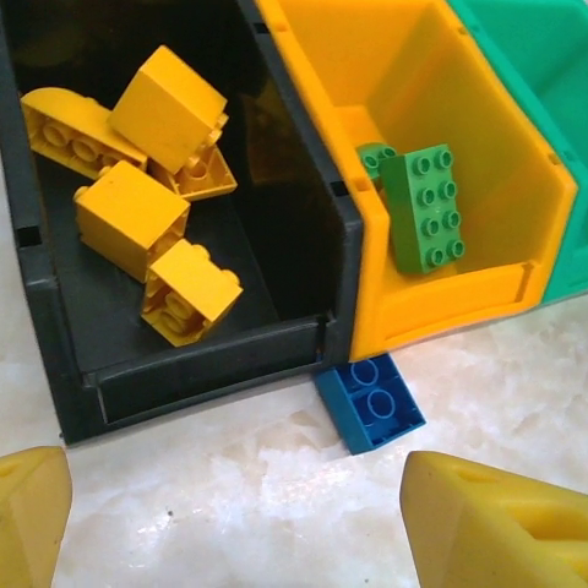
In the camera's view, shifting the gripper which way, right or left, would narrow the sideways gap to the blue lego near (366,397)? Answer: right
Which vertical rule-of-thirds line is the orange-yellow bin near (393,72) nearer to: left or right? Answer: right
If I draw an arrow from the gripper to the yellow-orange lego near (70,128), does it point right or left? Answer: left
Sweeping your gaze from the left side of the picture, which of the blue lego near (366,397) or the yellow lego near (189,294) would you notice earlier? Answer: the yellow lego
